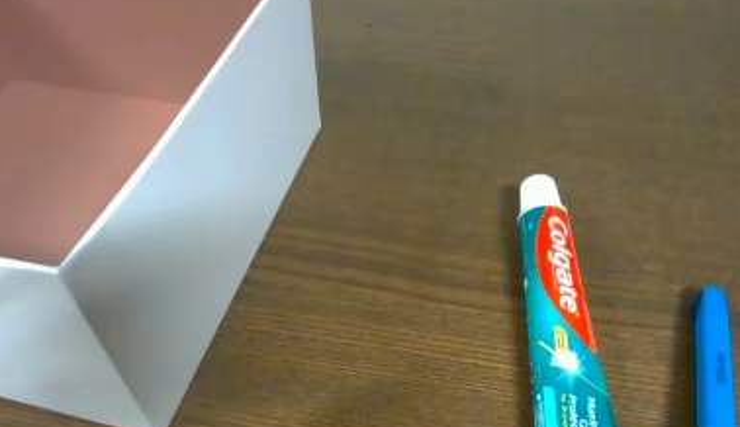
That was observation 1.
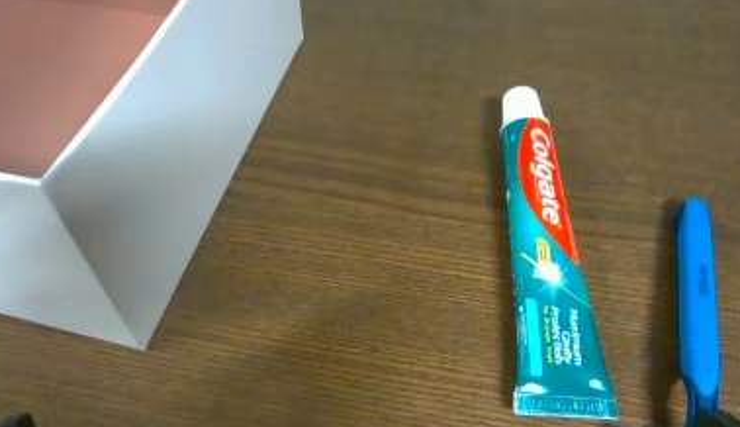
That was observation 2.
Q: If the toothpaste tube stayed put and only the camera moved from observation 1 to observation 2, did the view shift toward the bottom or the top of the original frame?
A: the bottom
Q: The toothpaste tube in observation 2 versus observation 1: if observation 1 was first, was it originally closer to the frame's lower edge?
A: yes
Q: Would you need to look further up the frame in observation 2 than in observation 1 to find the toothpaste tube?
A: yes
